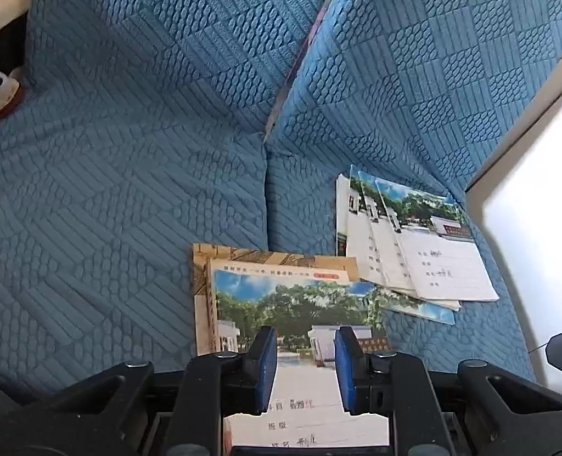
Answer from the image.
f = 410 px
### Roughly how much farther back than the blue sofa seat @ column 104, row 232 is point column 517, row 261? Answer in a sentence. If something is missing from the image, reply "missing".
Seen from the camera, point column 517, row 261 lies further off than the blue sofa seat @ column 104, row 232 by about 0.252 metres.

